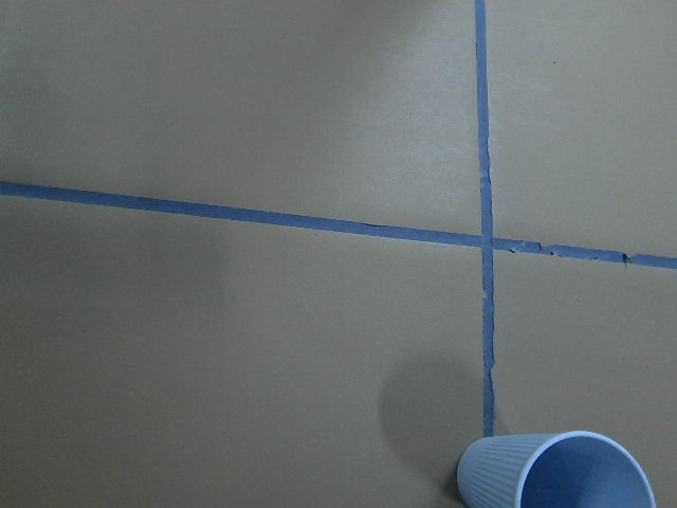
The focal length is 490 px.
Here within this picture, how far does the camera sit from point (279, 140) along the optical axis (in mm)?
397

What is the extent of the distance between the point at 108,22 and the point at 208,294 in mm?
239

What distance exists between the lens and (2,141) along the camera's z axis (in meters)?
0.360

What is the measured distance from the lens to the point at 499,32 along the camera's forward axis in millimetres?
461

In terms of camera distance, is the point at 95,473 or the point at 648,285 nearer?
the point at 95,473

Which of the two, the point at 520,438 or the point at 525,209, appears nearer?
the point at 520,438

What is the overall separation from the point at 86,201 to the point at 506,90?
1.195ft

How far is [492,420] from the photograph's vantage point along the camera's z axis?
37.2 centimetres

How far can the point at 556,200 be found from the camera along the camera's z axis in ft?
1.400

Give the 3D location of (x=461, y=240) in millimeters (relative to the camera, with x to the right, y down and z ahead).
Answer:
(100, -13, 403)

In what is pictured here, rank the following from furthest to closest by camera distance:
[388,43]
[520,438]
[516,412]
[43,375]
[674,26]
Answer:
[674,26] > [388,43] > [516,412] > [43,375] > [520,438]

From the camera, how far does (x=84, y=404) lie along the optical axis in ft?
1.077

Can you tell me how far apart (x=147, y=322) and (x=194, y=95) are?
0.182 metres

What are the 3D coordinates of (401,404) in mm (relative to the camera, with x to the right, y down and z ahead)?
(46, 109, 363)

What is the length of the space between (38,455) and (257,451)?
140 millimetres

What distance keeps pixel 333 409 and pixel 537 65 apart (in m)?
0.361

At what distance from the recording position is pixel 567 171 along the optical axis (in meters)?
0.436

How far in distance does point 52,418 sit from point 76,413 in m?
0.015

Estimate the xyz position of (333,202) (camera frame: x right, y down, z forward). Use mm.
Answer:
(-4, -43, 392)

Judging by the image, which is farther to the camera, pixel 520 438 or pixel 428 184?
pixel 428 184

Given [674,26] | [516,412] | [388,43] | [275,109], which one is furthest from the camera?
[674,26]

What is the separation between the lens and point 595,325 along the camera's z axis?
1.327 ft

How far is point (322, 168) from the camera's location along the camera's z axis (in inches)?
15.65
